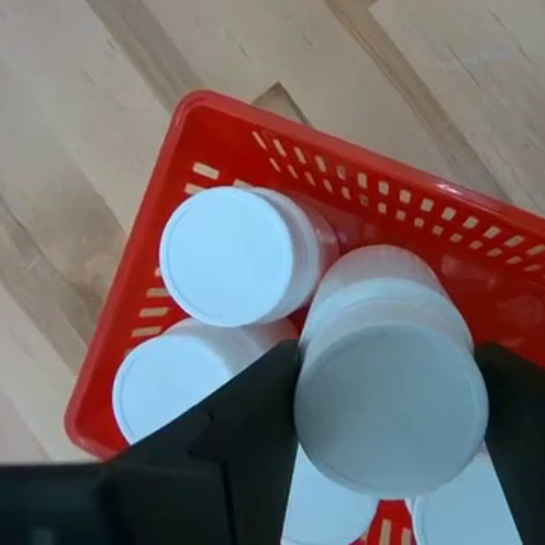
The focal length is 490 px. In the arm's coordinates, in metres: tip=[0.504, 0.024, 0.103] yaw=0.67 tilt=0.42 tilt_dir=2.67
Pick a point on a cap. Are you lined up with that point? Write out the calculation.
Cap: at (389, 327)
Going straight down, the gripper lands at: (390, 362)
Gap right in the picture ≈ 0.002 m
Gap up in the picture ≈ 0.010 m
Picture right, in the arm's axes = (cos(yaw), sin(yaw)) = (cos(0.67), sin(0.67)) = (0.784, 0.621)
Picture up, in the arm's axes = (-sin(yaw), cos(yaw)) = (-0.621, 0.784)
Move = gap right · picture right + gap up · picture up = 0.002 · (0.784, 0.621) + 0.010 · (-0.621, 0.784) = (-0.005, 0.009) m
Goal = tip + move = (0.504, 0.024) + (-0.005, 0.009) = (0.499, 0.033) m
Distance to move = √((-0.005)² + 0.009²) = 0.010 m
Lined up (within 0.02 m)? 0.010 < 0.02, so yes
